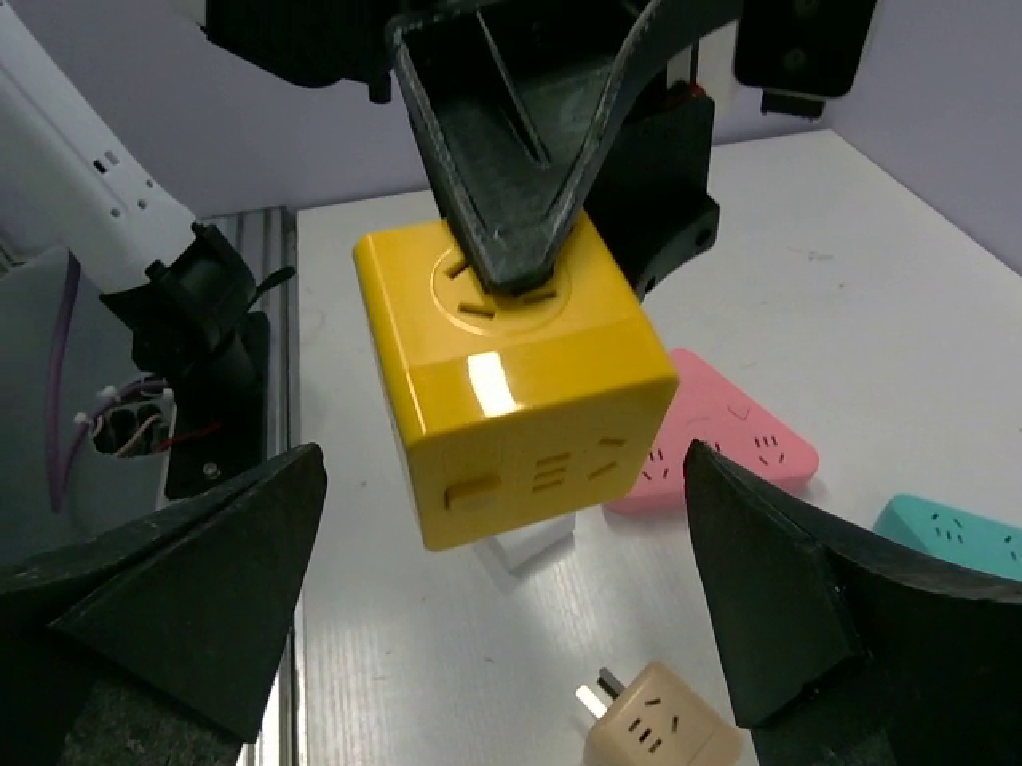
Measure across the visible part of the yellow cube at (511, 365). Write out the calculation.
Physical size ~ 5.7 cm
Edge pixels: (388, 396), (652, 330)
Apparent size = sqrt((652 - 388)**2 + (396 - 330)**2) = 272 px
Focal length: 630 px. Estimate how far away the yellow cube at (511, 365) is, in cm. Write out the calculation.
Depth = focal length * physical size / apparent size = 630 * 5.7 / 272 = 13.2 cm
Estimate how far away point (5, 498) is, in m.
0.464
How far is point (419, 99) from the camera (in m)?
0.153
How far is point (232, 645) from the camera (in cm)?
10.4
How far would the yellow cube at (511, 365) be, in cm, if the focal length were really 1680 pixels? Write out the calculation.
Depth = focal length * physical size / apparent size = 1680 * 5.7 / 272 = 35.2 cm
